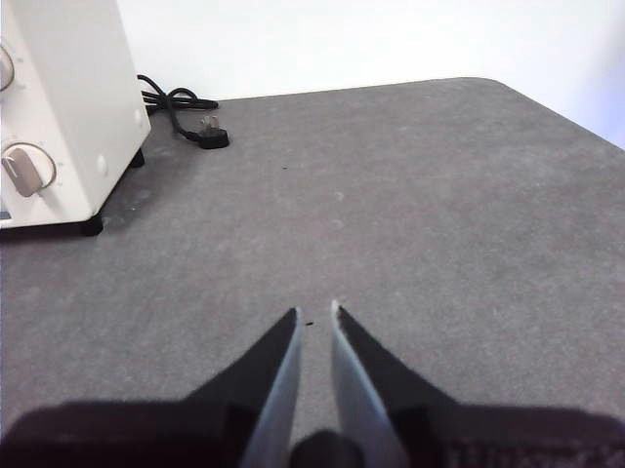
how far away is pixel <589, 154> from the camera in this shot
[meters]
0.479 m, roughly.
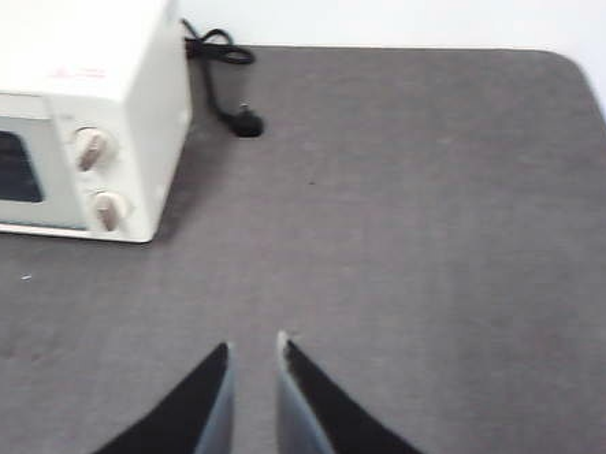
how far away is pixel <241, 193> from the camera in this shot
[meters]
0.696 m, roughly.
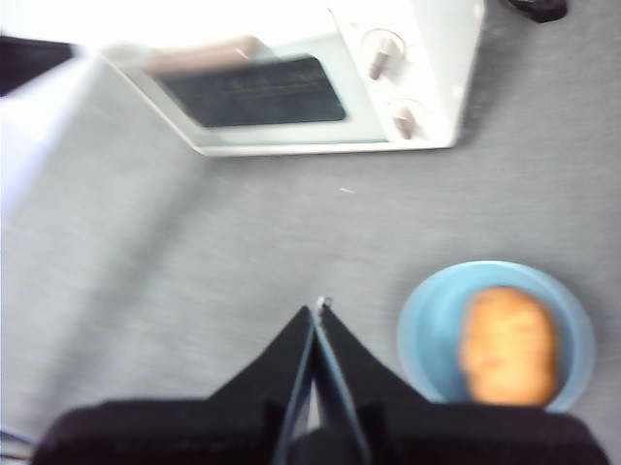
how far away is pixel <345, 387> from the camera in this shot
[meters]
0.084 m, roughly.
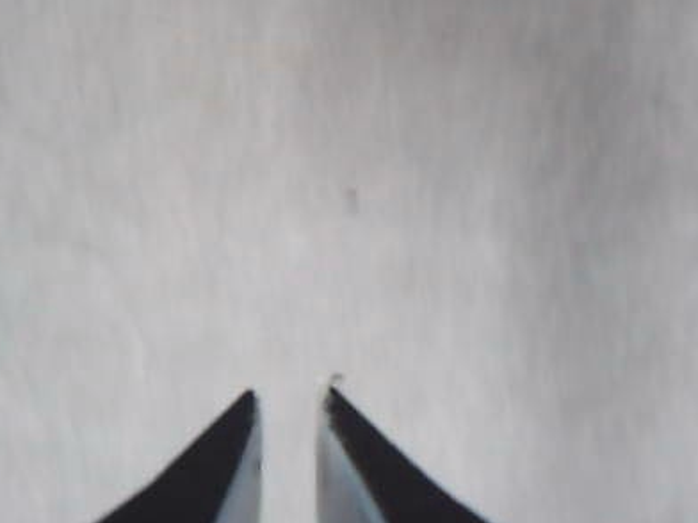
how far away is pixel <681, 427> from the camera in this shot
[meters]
0.414 m, roughly.
